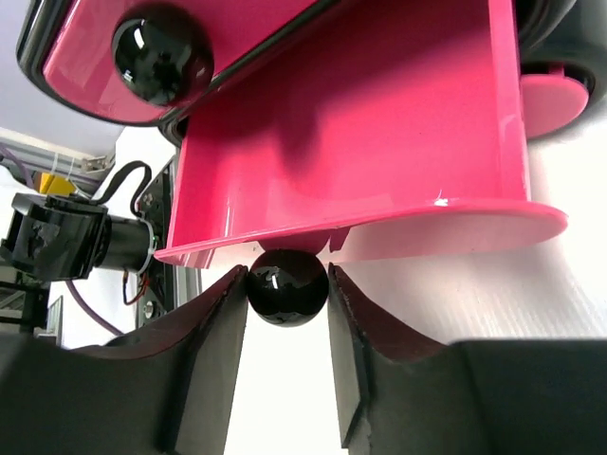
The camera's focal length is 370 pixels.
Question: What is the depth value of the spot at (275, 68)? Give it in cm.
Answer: Looks like 19.5 cm.

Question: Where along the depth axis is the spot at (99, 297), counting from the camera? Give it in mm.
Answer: It's roughly 592 mm from the lens.

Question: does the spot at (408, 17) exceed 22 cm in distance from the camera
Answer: no

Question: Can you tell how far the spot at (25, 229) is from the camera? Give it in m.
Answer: Estimated at 0.346 m.

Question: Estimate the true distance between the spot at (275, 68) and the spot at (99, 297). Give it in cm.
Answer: Best guess: 54.0 cm.

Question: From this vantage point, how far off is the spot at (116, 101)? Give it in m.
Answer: The camera is 0.172 m from the spot at (116, 101).

